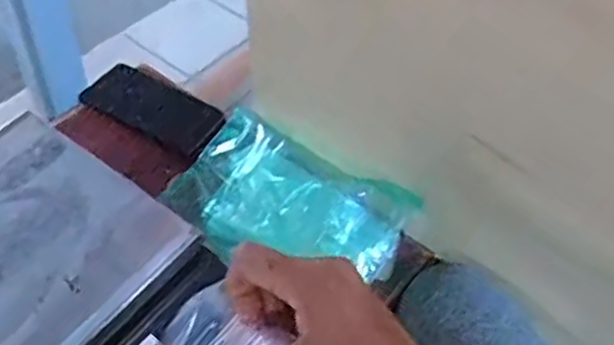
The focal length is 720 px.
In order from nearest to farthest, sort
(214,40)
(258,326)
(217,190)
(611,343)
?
(258,326)
(611,343)
(217,190)
(214,40)

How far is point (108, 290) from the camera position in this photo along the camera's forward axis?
0.583 metres

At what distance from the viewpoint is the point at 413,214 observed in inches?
27.93

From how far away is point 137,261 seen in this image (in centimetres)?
59.7

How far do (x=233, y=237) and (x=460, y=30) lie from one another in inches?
12.41

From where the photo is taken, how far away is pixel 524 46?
533 millimetres

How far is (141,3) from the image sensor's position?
2.202 m

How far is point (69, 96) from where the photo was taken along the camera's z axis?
83.4 cm

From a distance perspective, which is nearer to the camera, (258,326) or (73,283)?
(258,326)

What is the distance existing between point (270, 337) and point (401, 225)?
0.363 meters

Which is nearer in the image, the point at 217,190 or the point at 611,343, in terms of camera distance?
the point at 611,343

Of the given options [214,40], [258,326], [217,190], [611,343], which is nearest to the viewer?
[258,326]

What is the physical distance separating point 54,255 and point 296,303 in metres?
0.299

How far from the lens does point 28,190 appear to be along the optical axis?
637 millimetres

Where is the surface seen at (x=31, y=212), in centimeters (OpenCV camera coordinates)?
(-23.7, 3.5, 62.0)

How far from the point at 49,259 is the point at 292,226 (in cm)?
23.5

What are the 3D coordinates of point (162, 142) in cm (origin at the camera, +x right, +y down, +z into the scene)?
(-16.9, -3.6, 84.0)

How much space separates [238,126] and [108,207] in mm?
225

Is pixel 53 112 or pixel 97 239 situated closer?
pixel 97 239

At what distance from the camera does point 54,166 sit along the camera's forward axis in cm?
65.7

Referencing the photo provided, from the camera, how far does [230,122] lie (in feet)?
2.688

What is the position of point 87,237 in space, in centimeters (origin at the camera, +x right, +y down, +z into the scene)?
(-18.4, 5.5, 60.5)

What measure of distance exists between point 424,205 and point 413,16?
19.6 cm
